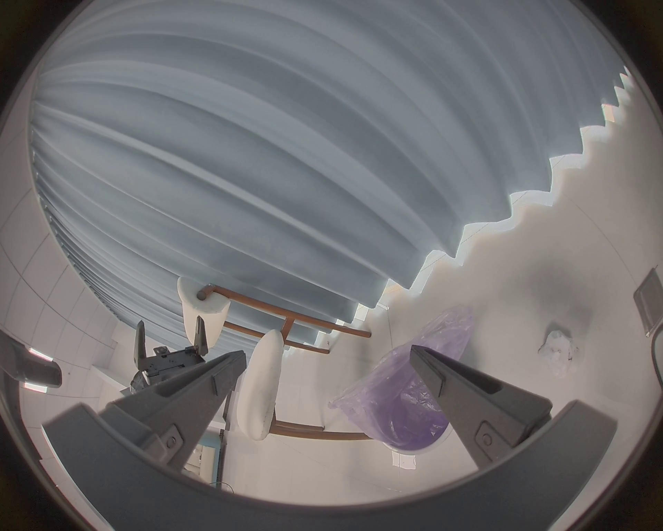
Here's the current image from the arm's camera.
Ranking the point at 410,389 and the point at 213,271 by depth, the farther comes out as the point at 213,271.
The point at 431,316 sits 22.2 in from the camera.
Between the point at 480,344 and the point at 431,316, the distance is 7.7 in.
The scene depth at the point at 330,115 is 12.1 in.
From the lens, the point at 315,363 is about 40.7 in away.
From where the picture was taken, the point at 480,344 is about 15.2 in away.
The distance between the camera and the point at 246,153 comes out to 14.9 in.
